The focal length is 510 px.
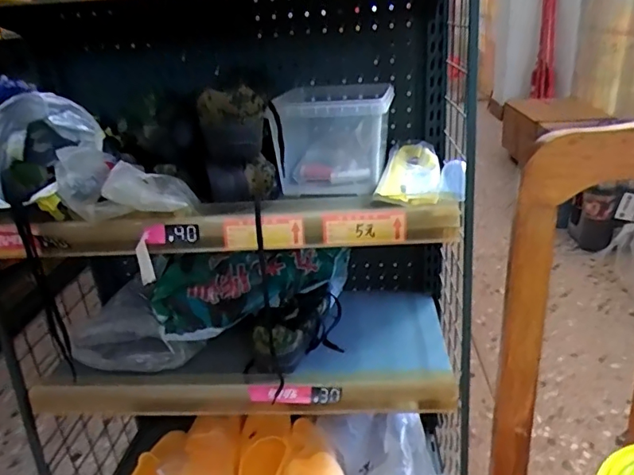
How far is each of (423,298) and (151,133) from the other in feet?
1.771

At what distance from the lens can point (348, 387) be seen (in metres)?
0.688

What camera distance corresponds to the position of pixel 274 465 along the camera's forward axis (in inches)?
35.87

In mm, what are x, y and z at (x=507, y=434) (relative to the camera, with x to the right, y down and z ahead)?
(155, 161, 419)

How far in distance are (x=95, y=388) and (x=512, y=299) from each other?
1.939ft

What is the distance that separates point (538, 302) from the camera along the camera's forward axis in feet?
1.214

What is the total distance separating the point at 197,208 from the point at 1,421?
1.053 meters

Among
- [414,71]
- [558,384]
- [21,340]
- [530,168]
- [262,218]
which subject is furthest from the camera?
[21,340]

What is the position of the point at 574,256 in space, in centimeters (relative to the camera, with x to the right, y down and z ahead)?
(98.2, 7.4, 195.4)

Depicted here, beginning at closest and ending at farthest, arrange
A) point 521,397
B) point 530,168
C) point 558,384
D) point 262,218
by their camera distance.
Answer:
point 530,168 < point 521,397 < point 262,218 < point 558,384

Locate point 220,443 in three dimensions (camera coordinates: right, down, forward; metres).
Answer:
(-0.166, 0.355, 0.884)

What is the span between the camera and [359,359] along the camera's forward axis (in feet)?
2.472

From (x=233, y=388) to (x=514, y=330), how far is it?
1.468ft

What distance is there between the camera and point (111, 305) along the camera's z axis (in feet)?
2.795

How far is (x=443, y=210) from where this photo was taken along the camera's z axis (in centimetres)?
59.5

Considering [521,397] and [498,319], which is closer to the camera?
[521,397]

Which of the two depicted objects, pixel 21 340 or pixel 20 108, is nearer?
pixel 20 108

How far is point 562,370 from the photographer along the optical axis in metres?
1.376

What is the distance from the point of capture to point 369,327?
2.727 ft

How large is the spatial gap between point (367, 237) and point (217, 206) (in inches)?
7.32

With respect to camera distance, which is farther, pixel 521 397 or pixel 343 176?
pixel 343 176

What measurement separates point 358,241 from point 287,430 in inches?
18.96

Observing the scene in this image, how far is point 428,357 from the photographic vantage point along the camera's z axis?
0.740 metres
